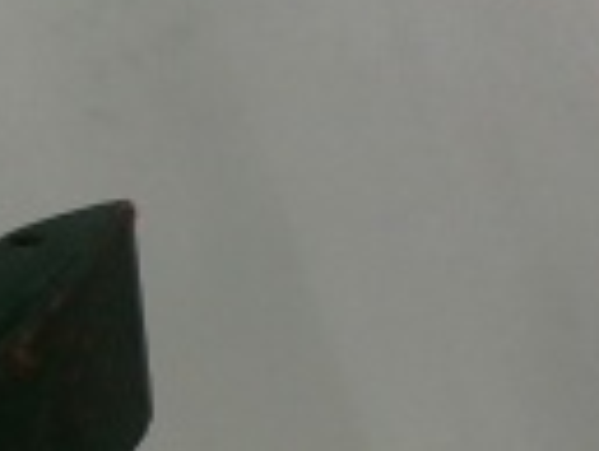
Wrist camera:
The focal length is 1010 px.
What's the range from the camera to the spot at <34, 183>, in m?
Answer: 0.223
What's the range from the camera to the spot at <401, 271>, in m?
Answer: 0.206
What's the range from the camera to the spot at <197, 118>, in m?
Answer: 0.214
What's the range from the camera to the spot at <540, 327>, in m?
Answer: 0.200
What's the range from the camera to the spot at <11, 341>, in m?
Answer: 0.076
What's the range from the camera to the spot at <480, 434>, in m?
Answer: 0.204
